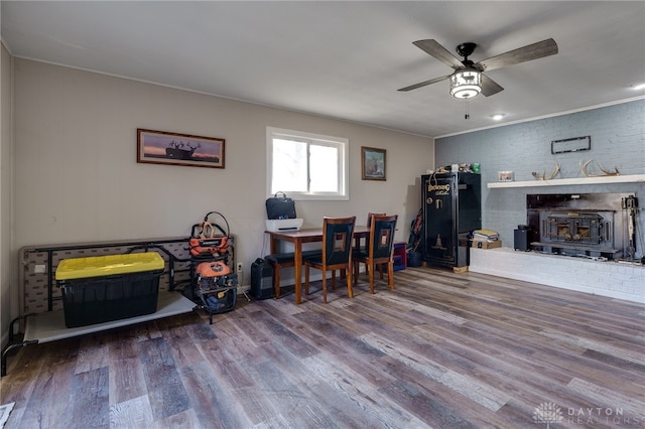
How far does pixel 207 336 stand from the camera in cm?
277

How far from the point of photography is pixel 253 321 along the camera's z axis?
3.11m

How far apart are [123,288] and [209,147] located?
1864mm

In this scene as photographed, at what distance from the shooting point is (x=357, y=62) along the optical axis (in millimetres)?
2979

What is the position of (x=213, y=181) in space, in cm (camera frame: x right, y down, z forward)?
(-133, -40, 386)

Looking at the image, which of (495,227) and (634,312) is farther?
(495,227)

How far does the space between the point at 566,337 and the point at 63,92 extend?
5066mm

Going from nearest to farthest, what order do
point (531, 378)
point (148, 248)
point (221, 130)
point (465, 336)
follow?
point (531, 378)
point (465, 336)
point (148, 248)
point (221, 130)

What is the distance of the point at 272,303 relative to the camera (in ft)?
12.1

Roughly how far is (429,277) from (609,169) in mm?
2774

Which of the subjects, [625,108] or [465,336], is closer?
[465,336]

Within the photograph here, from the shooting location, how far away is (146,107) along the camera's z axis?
11.2 ft

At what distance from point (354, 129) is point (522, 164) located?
2789mm

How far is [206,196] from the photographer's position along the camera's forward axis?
12.5 ft

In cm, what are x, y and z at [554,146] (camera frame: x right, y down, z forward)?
(349, -102, 475)

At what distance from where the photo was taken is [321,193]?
4.87 m

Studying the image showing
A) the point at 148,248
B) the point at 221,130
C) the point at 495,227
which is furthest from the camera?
the point at 495,227

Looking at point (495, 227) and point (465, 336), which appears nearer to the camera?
point (465, 336)

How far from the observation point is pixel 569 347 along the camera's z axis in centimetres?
250

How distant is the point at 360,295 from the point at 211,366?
211 cm

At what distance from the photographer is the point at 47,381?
6.78 feet

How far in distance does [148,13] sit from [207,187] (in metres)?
1.95

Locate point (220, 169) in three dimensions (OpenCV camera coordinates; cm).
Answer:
(-126, -55, 390)
